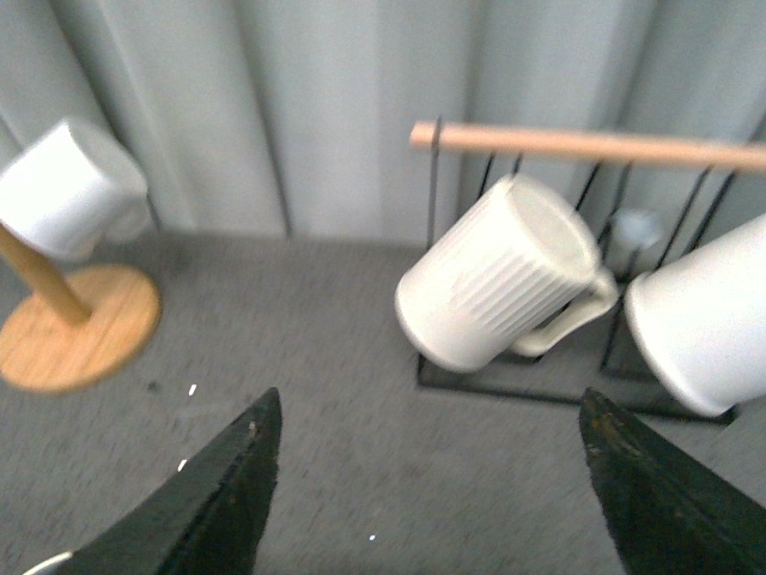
The unlettered white ribbed mug at pixel (497, 289) lies to the gripper's right.
The unlettered white ribbed mug at pixel (497, 289) appears at a camera distance of 9.9 inches.
